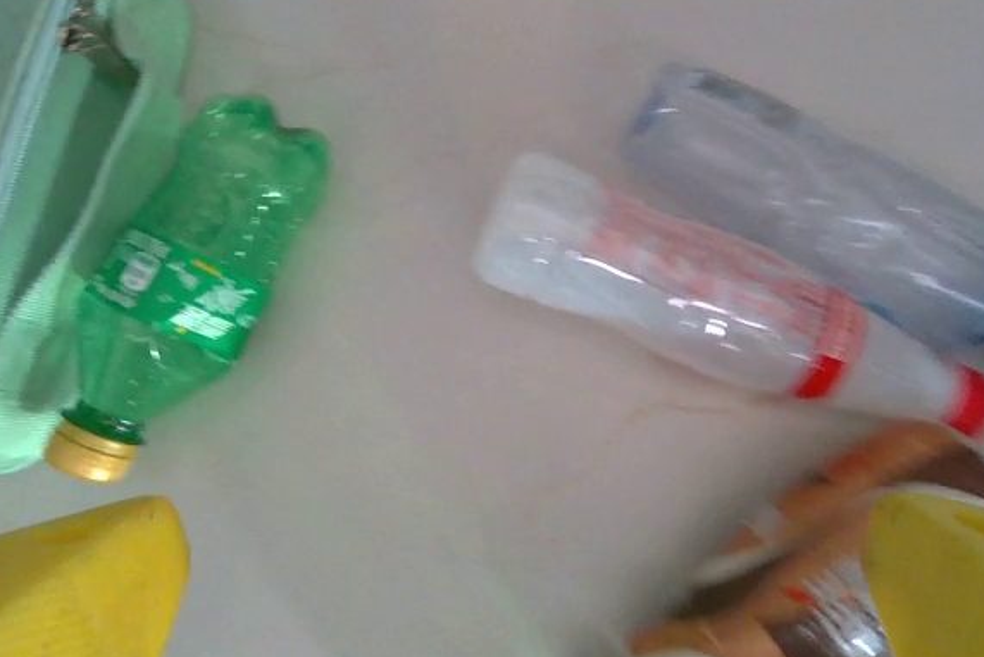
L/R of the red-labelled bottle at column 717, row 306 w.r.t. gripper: Right.
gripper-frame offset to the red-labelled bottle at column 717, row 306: 7cm to the right; 4cm down; 14cm forward.
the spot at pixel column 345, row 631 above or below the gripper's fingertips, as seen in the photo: Below.
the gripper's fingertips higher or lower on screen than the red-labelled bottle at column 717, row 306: Lower.
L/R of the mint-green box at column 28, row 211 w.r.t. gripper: Left.
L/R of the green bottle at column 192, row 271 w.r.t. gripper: Left.
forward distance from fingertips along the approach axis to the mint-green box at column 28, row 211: 16cm.
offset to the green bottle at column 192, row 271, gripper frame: 12cm to the left; 3cm down; 16cm forward.
